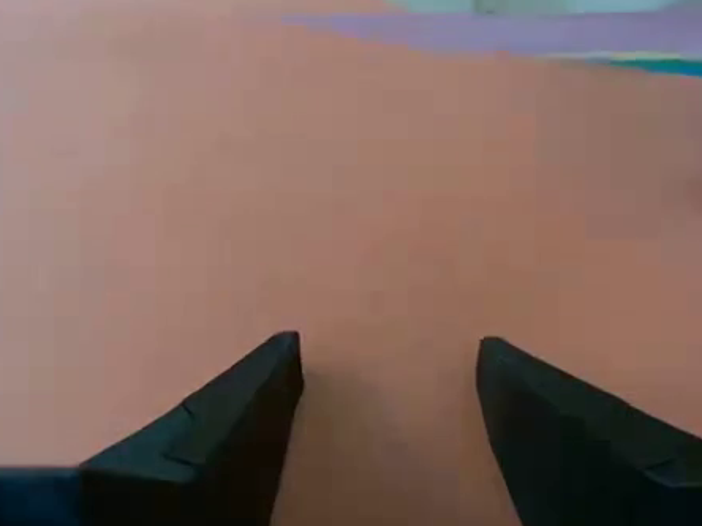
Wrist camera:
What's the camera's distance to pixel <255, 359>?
92 millimetres
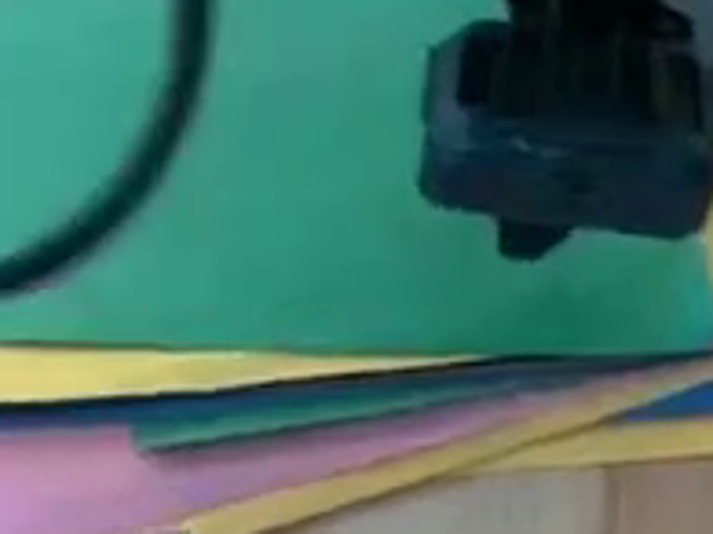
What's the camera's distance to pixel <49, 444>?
295 millimetres
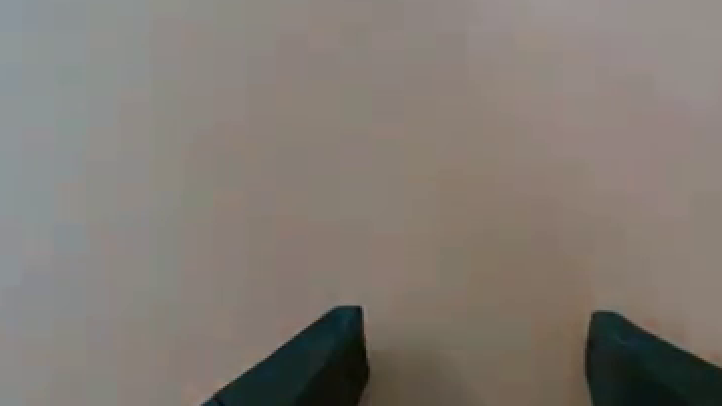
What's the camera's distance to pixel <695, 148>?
126 millimetres
